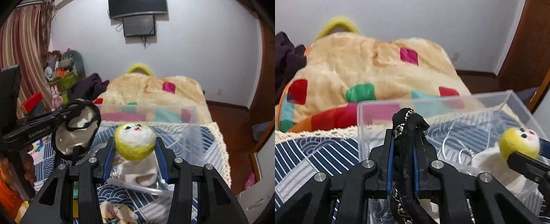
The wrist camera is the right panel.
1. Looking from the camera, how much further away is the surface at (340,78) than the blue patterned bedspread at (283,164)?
The surface at (340,78) is 32.7 cm farther back.
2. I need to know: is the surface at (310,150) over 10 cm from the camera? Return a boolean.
true
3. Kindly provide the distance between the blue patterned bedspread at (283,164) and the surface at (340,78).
About 38.6 cm.
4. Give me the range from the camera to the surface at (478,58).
187.4 cm or so.
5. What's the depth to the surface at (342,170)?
The camera is 18.3 cm from the surface at (342,170).
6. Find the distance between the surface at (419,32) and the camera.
Somewhere near 138.1 cm.
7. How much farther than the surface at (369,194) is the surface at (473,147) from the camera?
My estimate is 17.7 cm.
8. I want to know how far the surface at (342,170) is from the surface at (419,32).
It comes to 147.3 cm.
